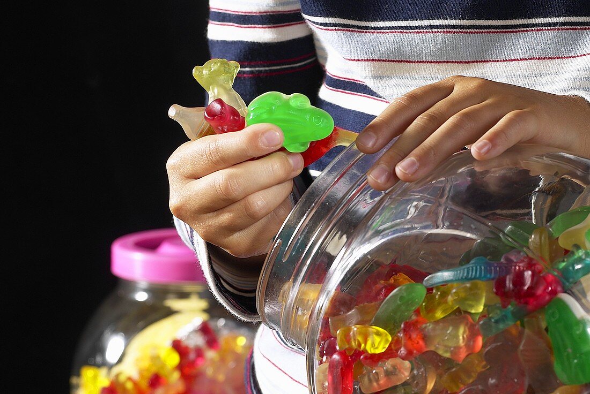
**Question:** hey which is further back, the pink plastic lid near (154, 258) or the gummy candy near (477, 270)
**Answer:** pink plastic lid

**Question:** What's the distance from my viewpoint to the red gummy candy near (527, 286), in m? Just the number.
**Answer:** 0.414

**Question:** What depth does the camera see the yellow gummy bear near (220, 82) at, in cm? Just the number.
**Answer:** 47.0

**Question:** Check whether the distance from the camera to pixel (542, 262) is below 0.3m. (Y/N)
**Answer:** N

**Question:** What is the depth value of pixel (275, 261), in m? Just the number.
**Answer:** 0.461

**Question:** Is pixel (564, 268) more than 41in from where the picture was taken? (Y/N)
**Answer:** N

